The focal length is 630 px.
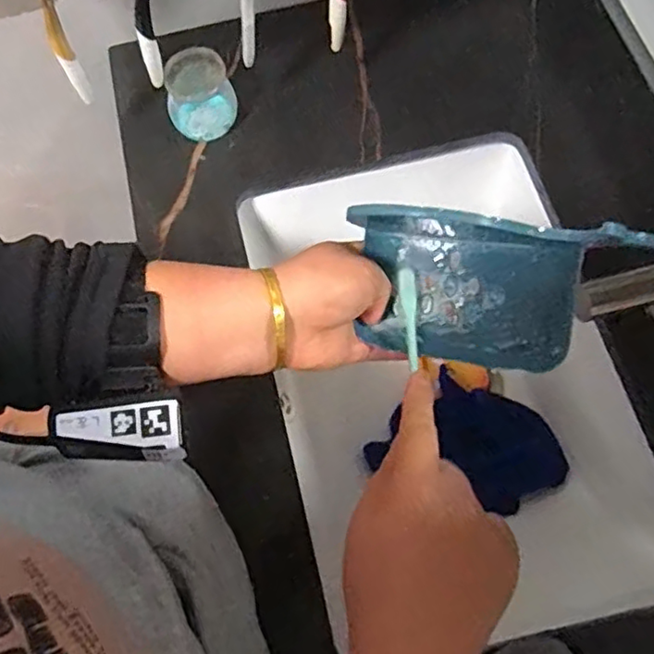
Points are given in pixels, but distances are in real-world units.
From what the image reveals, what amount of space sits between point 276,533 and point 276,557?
0.017m

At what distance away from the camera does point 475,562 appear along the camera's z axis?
32.1 cm

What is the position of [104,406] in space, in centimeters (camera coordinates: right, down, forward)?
(-11.5, 4.0, 31.8)

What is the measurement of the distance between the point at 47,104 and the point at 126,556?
55.0cm

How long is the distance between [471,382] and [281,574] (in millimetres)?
282

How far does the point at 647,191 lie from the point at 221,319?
479mm

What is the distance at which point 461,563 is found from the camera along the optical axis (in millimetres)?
319

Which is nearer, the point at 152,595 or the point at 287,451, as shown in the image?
the point at 152,595

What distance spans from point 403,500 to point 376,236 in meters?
0.167

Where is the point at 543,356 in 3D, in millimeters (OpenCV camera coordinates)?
(119, 15, 371)

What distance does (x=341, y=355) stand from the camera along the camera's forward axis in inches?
15.35

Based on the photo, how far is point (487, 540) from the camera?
32.8 centimetres

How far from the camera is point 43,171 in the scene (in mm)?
726

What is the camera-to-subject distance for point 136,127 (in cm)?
57.3

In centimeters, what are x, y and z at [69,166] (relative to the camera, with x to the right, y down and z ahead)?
(-31.9, -19.8, 73.4)

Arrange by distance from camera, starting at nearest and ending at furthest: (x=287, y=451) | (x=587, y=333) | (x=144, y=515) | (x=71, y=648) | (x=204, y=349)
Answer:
(x=71, y=648), (x=204, y=349), (x=144, y=515), (x=287, y=451), (x=587, y=333)

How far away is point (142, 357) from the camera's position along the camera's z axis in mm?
326

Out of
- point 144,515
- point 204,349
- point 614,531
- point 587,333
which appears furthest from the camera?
point 587,333

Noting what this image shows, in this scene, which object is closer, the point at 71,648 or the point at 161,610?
the point at 71,648

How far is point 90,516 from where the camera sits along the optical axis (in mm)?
327

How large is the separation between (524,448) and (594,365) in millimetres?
133

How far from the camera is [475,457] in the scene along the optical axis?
2.105 ft

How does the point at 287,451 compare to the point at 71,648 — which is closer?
the point at 71,648
